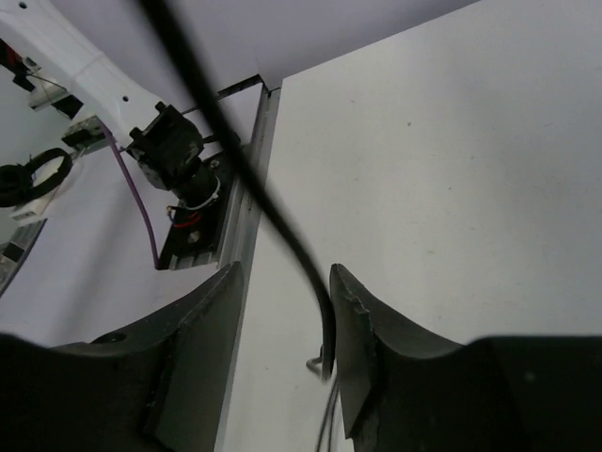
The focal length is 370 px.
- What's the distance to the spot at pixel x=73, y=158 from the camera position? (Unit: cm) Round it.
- Approximately 95 cm.
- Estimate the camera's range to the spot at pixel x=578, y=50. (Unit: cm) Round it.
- It's roughly 43 cm from the lens.
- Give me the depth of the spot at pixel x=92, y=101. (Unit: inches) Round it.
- I'd say 16 in.
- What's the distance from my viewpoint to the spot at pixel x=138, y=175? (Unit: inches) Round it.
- 28 in.
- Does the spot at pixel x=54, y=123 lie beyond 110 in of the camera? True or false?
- False
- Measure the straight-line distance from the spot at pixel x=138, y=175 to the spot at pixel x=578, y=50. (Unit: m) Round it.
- It comes to 0.72 m.
